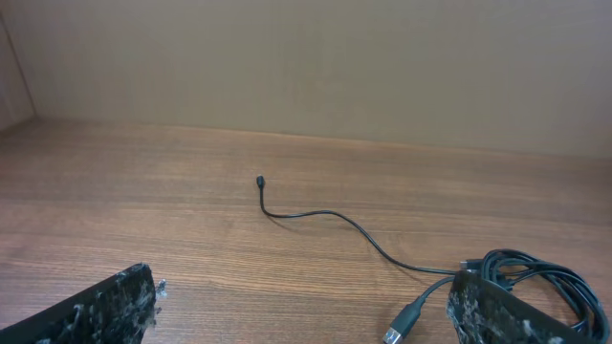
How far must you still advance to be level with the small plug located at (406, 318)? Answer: I'd say 10.7 cm.
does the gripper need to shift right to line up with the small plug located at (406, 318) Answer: Yep.
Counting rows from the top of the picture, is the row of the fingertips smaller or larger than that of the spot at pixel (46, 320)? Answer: The row number is smaller for the fingertips.
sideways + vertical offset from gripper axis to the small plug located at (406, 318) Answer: The gripper should go 8.4 cm right and 15.0 cm down.
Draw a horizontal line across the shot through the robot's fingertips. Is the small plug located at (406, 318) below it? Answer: Yep.
